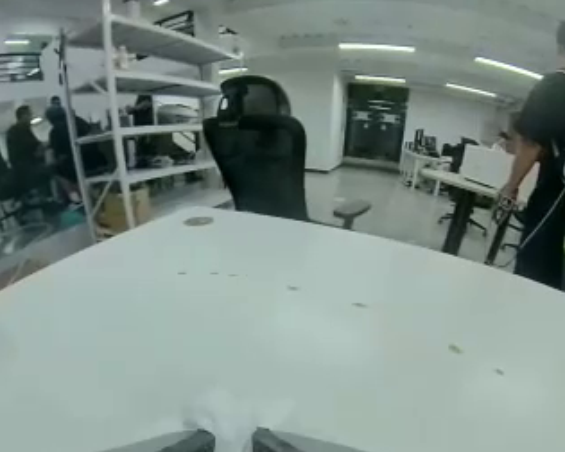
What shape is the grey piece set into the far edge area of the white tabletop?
Round, looking like a flattened oval

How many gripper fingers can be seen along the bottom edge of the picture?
Two gripper fingers are visible at the bottom edge.

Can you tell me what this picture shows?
A robot gripper's view over a white tabletop in an office, with a black chair and metal shelves behind it and people standing or sitting around the room.

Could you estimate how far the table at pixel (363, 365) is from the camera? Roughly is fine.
8 in.

